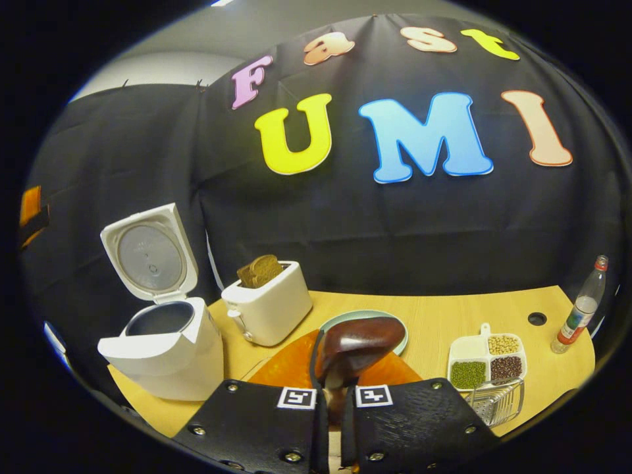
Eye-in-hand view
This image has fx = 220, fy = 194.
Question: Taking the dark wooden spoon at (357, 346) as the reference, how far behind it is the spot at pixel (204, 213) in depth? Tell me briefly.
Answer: I'd say 35.0 in.

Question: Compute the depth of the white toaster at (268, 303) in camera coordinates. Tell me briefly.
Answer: Roughly 17.3 in from the viewpoint.

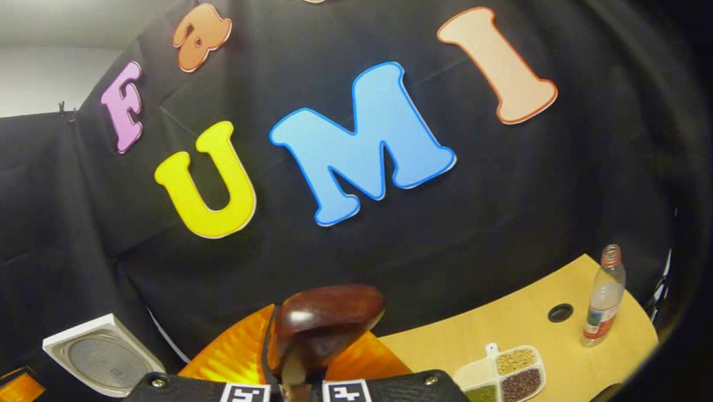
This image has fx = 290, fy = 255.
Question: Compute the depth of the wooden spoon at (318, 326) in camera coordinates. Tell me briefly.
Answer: Roughly 2.9 in from the viewpoint.

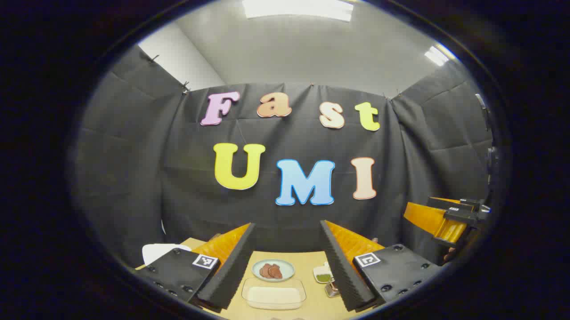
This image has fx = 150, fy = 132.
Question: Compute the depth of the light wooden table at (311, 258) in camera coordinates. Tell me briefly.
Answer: Roughly 26.7 in from the viewpoint.

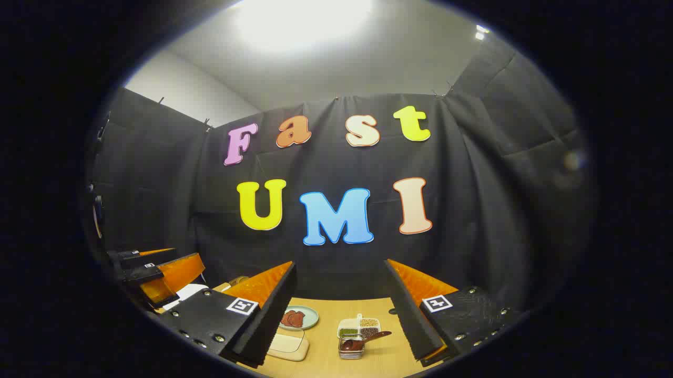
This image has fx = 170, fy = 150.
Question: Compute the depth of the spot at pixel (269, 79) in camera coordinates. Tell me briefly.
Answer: Roughly 72.7 in from the viewpoint.

